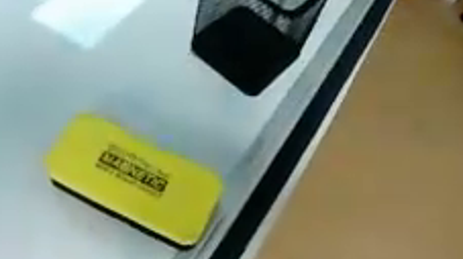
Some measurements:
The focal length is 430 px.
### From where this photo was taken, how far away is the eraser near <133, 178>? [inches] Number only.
10.0

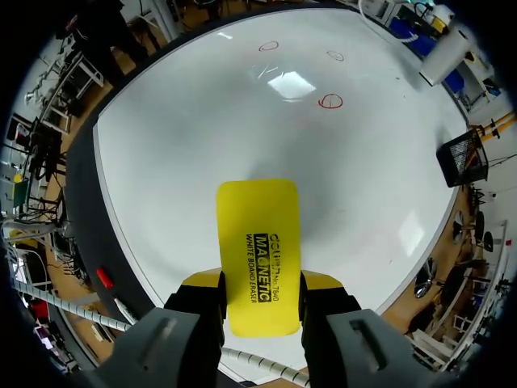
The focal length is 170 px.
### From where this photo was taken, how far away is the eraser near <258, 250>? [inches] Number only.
3.5

